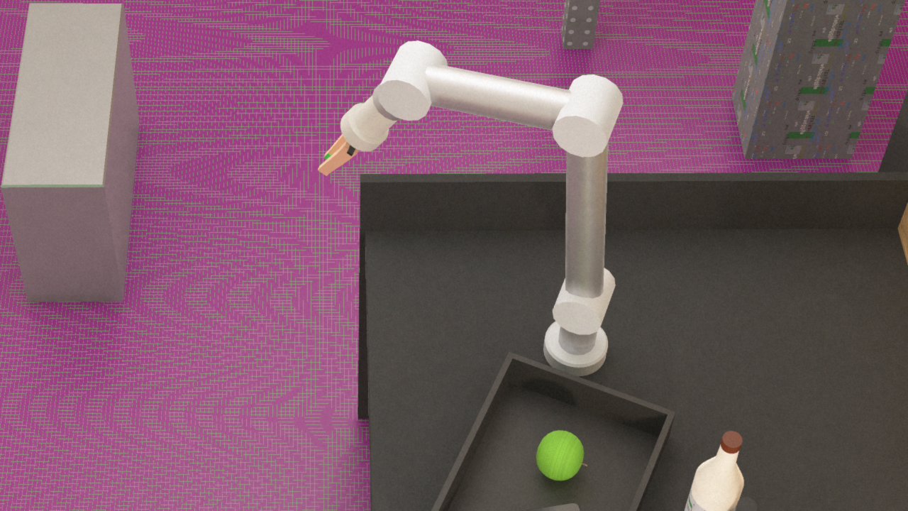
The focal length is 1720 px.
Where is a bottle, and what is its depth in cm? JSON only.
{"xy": [718, 479], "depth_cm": 262.9}
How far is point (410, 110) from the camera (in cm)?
266.3
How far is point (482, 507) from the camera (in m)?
2.83
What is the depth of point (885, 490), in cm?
289.2
